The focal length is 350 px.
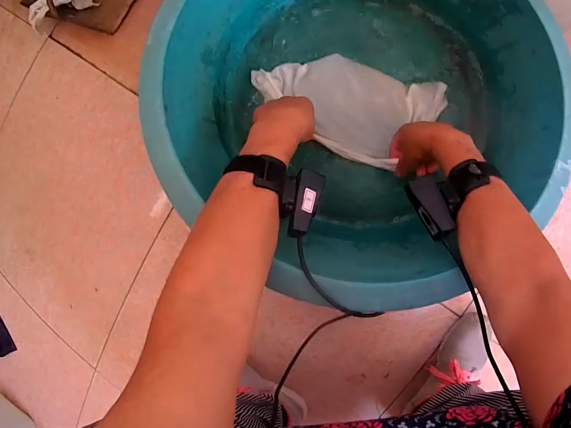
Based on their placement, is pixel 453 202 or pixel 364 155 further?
pixel 364 155

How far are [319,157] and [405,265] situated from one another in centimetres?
21.4

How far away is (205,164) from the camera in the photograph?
0.42 meters

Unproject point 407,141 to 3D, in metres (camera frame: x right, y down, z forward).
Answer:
(0.156, -0.096, 0.430)

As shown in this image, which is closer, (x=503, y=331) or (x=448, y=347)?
(x=503, y=331)

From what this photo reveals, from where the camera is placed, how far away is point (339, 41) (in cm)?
49.5

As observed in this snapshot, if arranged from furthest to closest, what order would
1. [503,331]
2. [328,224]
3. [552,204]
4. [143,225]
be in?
[143,225], [328,224], [552,204], [503,331]

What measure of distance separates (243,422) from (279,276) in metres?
0.19

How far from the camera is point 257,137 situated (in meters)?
0.36

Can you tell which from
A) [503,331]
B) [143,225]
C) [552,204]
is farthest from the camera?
[143,225]

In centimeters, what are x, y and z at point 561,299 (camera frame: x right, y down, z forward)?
(22.5, 6.8, 21.5)

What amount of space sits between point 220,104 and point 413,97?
28.7 centimetres

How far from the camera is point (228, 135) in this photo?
50.1cm

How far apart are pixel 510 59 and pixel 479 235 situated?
0.31 meters

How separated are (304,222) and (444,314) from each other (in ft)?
1.12

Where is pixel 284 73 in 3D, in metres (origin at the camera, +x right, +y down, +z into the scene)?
(-0.006, -0.215, 0.505)

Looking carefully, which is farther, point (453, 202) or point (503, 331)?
point (453, 202)

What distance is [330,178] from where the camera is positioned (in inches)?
20.03

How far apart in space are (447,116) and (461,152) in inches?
7.20

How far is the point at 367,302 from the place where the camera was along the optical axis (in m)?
0.35

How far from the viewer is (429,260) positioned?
1.233 ft

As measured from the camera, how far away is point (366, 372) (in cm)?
54.0

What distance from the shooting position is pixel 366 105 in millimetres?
501
